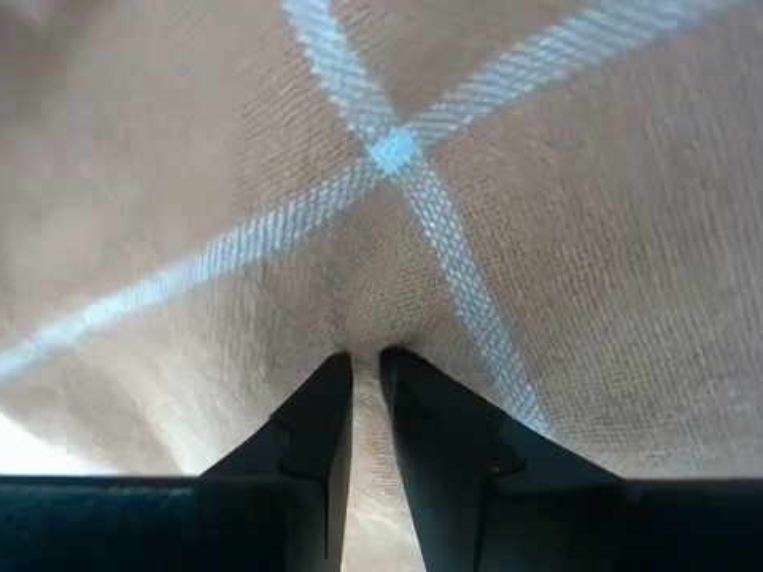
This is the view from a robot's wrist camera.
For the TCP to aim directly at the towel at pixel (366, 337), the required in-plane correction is 0.002 m to the left and 0.011 m up.
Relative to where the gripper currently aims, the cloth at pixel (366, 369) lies 0.002 m to the left and 0.003 m up.
